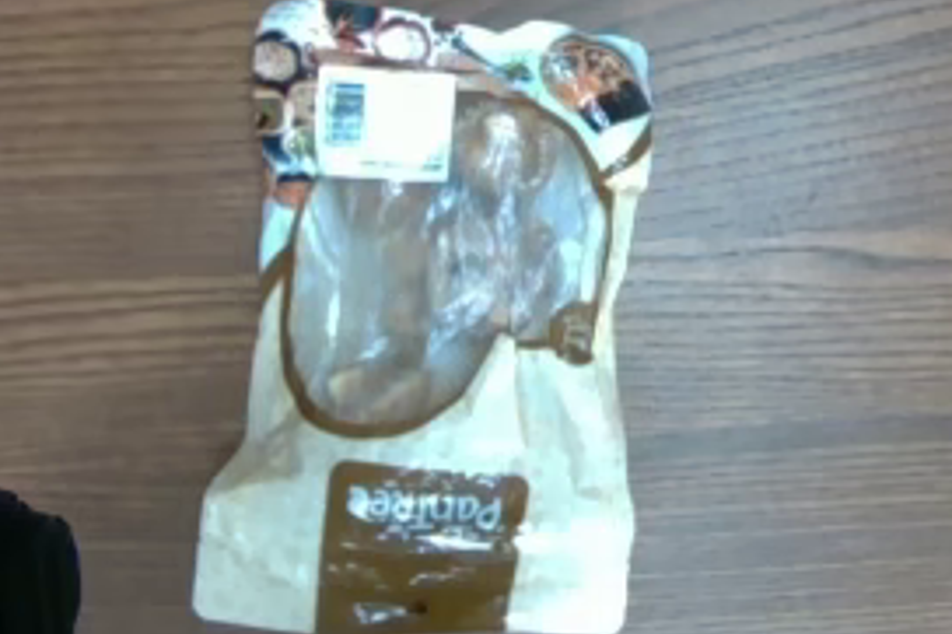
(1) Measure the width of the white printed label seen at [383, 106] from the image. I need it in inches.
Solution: 1.9 in.
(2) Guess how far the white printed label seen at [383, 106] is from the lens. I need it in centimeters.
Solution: 41.0 cm.
